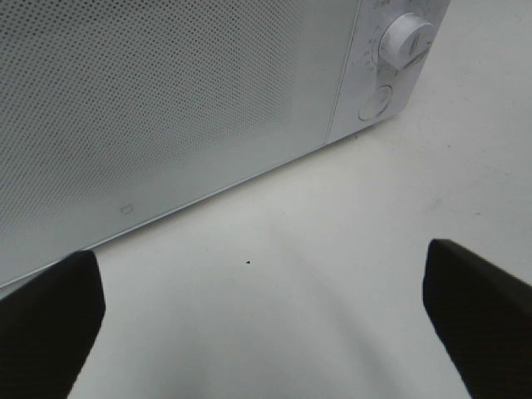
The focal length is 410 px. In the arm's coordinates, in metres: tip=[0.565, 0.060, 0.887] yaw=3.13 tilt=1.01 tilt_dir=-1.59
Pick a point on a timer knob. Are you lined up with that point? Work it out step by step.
Timer knob: pixel (407, 41)
Where the gripper would land if it went straight down: (255, 396)
Error right in the image: about 0.104 m
Error up in the image: about 0.205 m
Image right, in the arm's axes = (cos(yaw), sin(yaw)) = (cos(3.13), sin(3.13)) = (-1.000, 0.012)
Image up, in the arm's axes = (-sin(yaw), cos(yaw)) = (-0.012, -1.000)
Move = error right * image right + error up * image up = 0.104 * (-1.000, 0.012) + 0.205 * (-0.012, -1.000) = (-0.106, -0.204) m
Target = tip + move = (0.565, 0.060) + (-0.106, -0.204) = (0.459, -0.144) m
Length of the move = sqrt((-0.106)^2 + (-0.204)^2) = 0.230 m
Lined up (within 0.02 m)? 0.230 >= 0.02, so no
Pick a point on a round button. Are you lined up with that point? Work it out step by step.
Round button: pixel (377, 101)
Where the gripper would land if it went straight down: (255, 396)
Error right in the image: about 0.101 m
Error up in the image: about 0.218 m
Image right, in the arm's axes = (cos(yaw), sin(yaw)) = (cos(3.13), sin(3.13)) = (-1.000, 0.012)
Image up, in the arm's axes = (-sin(yaw), cos(yaw)) = (-0.012, -1.000)
Move = error right * image right + error up * image up = 0.101 * (-1.000, 0.012) + 0.218 * (-0.012, -1.000) = (-0.104, -0.217) m
Target = tip + move = (0.565, 0.060) + (-0.104, -0.217) = (0.461, -0.157) m
Length of the move = sqrt((-0.104)^2 + (-0.217)^2) = 0.241 m
Lined up (within 0.02 m)? 0.241 >= 0.02, so no
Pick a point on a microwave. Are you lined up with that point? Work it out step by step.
Microwave: pixel (143, 107)
Where the gripper would land if it went straight down: (255, 396)
Error right in the image: about -0.063 m
Error up in the image: about 0.118 m
Image right, in the arm's axes = (cos(yaw), sin(yaw)) = (cos(3.13), sin(3.13)) = (-1.000, 0.012)
Image up, in the arm's axes = (-sin(yaw), cos(yaw)) = (-0.012, -1.000)
Move = error right * image right + error up * image up = -0.063 * (-1.000, 0.012) + 0.118 * (-0.012, -1.000) = (0.062, -0.119) m
Target = tip + move = (0.565, 0.060) + (0.062, -0.119) = (0.627, -0.059) m
Length of the move = sqrt(0.062^2 + (-0.119)^2) = 0.134 m
Lined up (within 0.02 m)? 0.134 >= 0.02, so no
